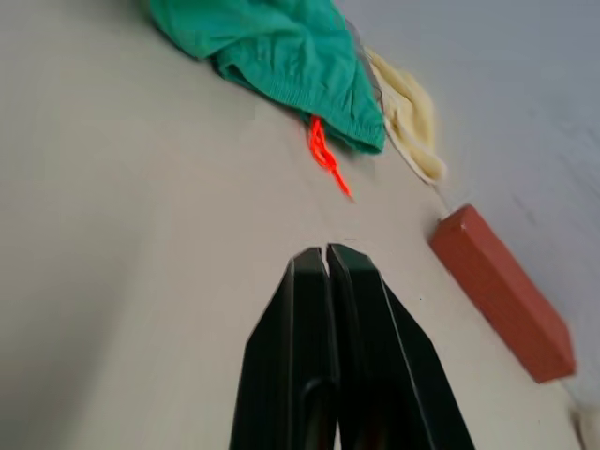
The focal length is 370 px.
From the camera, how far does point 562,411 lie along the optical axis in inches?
19.42

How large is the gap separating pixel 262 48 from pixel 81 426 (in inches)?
13.43

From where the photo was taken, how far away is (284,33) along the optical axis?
373mm

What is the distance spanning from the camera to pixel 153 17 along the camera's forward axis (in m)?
0.341

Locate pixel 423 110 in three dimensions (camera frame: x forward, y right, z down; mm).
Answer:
(654, 223, -202)

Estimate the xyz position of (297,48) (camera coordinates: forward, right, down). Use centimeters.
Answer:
(39.2, -0.1, -18.7)

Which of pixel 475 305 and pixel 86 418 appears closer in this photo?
pixel 86 418

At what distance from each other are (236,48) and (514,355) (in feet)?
1.660

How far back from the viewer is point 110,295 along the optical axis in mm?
169

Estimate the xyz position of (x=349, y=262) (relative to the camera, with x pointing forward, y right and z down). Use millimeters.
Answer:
(78, 11, 8)

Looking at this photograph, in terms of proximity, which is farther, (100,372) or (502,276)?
(502,276)

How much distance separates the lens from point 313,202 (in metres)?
0.351

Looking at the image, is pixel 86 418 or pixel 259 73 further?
pixel 259 73

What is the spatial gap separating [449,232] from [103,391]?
0.434 metres

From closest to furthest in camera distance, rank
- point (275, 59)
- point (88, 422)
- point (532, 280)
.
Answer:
point (88, 422)
point (275, 59)
point (532, 280)

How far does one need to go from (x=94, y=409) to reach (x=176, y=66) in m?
0.279

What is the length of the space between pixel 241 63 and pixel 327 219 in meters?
0.176

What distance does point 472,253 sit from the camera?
0.466 m

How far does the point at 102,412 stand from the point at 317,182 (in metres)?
0.282

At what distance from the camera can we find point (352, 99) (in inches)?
17.02

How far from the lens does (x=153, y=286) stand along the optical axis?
18.7 cm

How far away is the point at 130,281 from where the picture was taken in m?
0.180

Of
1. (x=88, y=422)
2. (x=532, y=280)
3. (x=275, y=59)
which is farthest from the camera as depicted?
(x=532, y=280)
